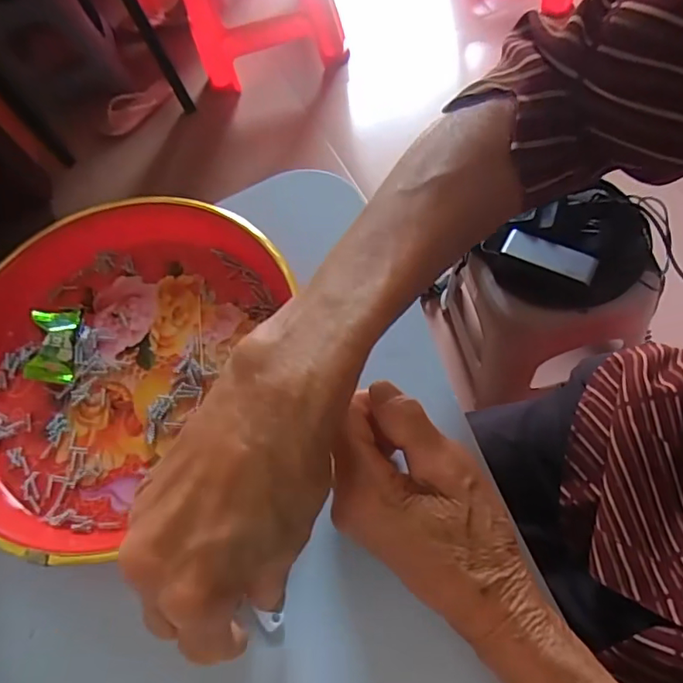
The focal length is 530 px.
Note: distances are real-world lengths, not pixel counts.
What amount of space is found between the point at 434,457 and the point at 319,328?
0.245 ft

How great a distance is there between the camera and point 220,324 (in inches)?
13.77

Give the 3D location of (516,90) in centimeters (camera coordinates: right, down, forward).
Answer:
(8.3, -11.8, 24.9)

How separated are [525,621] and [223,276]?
10.55 inches

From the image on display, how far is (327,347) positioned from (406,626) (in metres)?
0.145

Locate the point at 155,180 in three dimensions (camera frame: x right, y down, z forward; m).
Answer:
(-0.548, -0.480, 1.671)

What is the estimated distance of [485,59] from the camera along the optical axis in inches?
59.17

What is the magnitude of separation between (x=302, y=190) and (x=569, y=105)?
205 millimetres

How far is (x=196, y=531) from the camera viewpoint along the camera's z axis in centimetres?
19.8

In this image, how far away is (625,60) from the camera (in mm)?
228

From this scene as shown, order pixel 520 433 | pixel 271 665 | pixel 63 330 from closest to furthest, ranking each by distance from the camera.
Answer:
pixel 271 665 → pixel 63 330 → pixel 520 433

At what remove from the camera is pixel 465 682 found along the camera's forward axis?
237 millimetres

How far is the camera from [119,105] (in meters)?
1.630

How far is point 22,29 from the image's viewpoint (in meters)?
1.526

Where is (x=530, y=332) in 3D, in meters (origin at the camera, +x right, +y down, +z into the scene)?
(0.282, -0.013, 0.769)

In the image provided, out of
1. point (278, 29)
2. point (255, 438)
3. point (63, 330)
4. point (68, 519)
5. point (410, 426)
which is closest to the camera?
point (255, 438)

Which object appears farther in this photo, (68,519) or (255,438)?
(68,519)

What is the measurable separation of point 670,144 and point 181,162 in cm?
162.6

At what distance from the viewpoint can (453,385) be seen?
1.025 m

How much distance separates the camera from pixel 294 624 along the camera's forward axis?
0.270m

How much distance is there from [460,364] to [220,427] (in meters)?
0.848

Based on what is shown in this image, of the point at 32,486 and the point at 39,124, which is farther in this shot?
the point at 39,124

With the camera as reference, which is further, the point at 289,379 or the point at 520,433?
the point at 520,433
